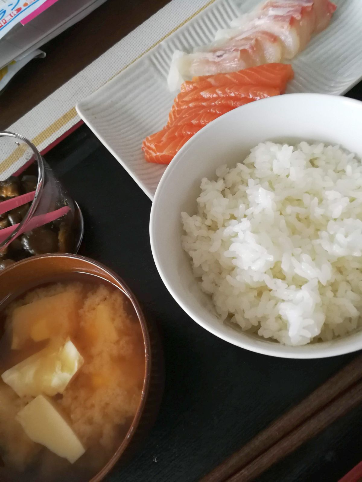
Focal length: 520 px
**From end to end, how long is the white fish sashimi slice @ (214, 61)?
(a) 3 centimetres
(b) 6 centimetres**
(b) 6 centimetres

**What depth would a depth sensor at the camera report for the white fish sashimi slice @ (214, 61)?
(a) 32 centimetres
(b) 49 centimetres**
(a) 32 centimetres

